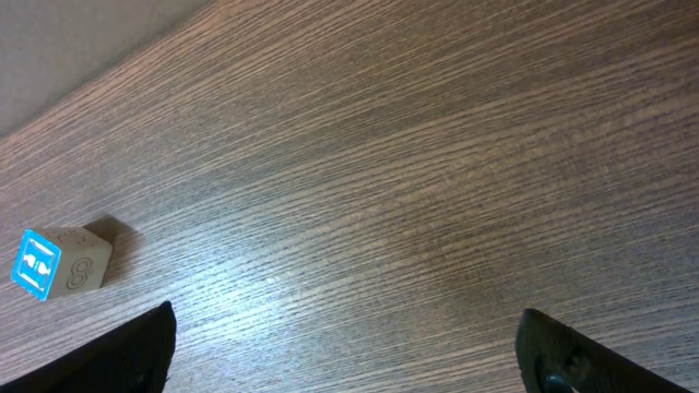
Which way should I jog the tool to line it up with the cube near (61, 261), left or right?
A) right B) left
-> B) left
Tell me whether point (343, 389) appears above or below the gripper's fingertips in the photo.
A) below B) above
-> A) below
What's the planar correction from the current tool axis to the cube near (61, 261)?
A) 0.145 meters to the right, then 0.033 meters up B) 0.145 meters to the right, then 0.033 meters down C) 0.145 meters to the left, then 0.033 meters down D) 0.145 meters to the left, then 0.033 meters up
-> C) 0.145 meters to the left, then 0.033 meters down
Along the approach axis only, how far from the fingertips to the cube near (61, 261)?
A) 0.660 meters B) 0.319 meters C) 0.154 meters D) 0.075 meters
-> D) 0.075 meters
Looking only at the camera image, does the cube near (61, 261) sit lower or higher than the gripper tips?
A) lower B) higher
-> B) higher
